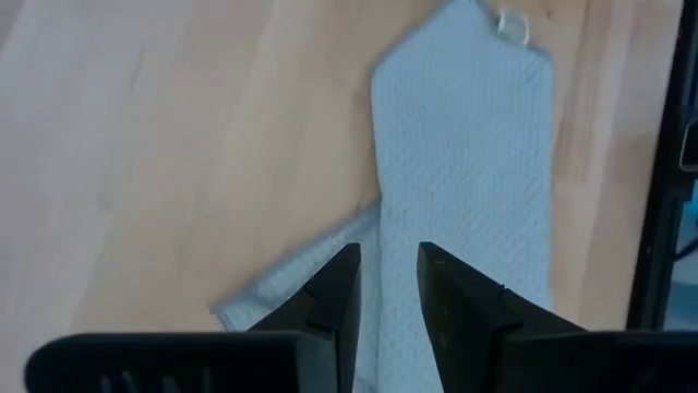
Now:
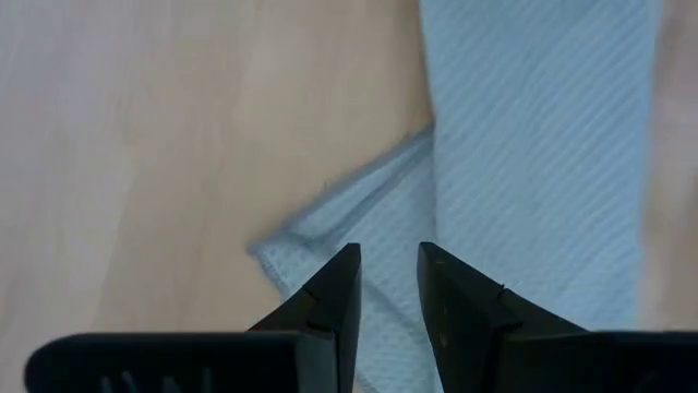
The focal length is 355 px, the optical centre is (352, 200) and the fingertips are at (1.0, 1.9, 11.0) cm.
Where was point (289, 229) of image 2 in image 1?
[251, 290]
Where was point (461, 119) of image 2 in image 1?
[403, 197]
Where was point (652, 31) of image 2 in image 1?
[551, 128]
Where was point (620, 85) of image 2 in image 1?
[528, 171]
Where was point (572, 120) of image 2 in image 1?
[492, 199]
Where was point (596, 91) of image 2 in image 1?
[510, 175]
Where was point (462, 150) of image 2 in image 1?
[404, 223]
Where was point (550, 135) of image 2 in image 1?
[475, 212]
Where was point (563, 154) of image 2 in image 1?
[485, 228]
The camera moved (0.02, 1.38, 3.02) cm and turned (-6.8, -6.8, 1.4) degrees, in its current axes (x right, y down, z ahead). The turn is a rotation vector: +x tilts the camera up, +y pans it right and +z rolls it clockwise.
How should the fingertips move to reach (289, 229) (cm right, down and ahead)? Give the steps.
Match in image 1: (251, 290)
Lens distortion: small, but the parallax is too slight for a reliable depth
Depth by eye ≈ 19.8 cm
Right of the camera = (x − centre x) × depth / focal length = (289 − 352) × 19.8 / 355 = -3.5 cm
Down from the camera = (y − centre y) × depth / focal length = (229 − 200) × 19.8 / 355 = 1.6 cm
Offset = (right, down, depth) − fingertips = (-3.5, 1.6, 19.8) − (1.0, 1.9, 11.0) = (-4.5, -0.3, 8.8) cm
Between the fingers? no
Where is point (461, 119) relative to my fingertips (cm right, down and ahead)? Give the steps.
Match in image 1: (403, 197)
Lens distortion: small
With the camera's turn undone = (403, 197) rotated by (6.8, 6.8, -1.4) degrees = (447, 152)
Shift in y = 152 − 119 = 33 px
Pixels from centre = 152 − 200 = -48 px
Depth = (focal length × move down − pixels from centre × move ahead) / shift = (355 × 1.38 − (-48) × 3.02) / 33 = (489.9 − (-144.96)) / 33 = 634.86 / 33 = 19.2 cm
Right of the camera = (x − centre x) × depth / focal length = (461 − 352) × 19.2 / 355 = 5.9 cm
Down from the camera = (y − centre y) × depth / focal length = (119 − 200) × 19.2 / 355 = -4.4 cm
Offset = (right, down, depth) − fingertips = (5.9, -4.4, 19.2) − (1.0, 1.9, 11.0) = (4.9, -6.3, 8.2) cm
Between the fingers? no
